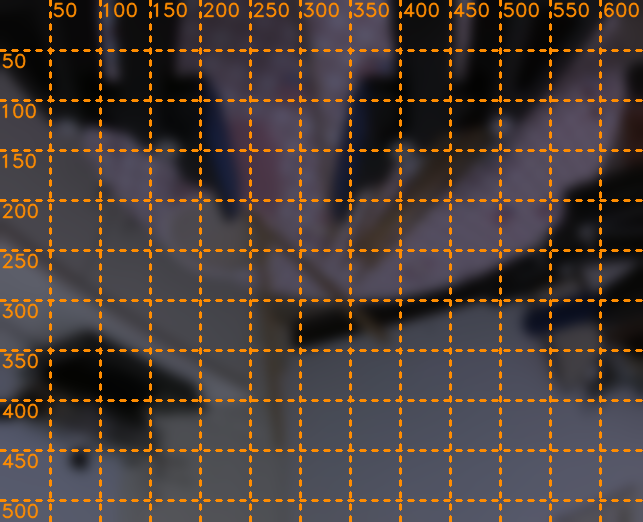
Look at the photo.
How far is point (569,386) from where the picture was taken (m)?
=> 1.04 m.
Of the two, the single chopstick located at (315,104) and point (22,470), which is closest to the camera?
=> The single chopstick located at (315,104).
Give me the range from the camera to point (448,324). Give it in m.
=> 1.63 m.
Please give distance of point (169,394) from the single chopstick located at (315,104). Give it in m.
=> 0.49 m.
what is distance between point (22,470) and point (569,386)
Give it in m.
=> 1.84 m.
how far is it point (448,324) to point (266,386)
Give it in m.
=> 0.97 m.
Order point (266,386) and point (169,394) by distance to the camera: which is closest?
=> Point (169,394).
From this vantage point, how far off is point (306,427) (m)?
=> 1.57 m.
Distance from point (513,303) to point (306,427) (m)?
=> 1.25 m.
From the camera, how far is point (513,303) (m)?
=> 1.54 m.
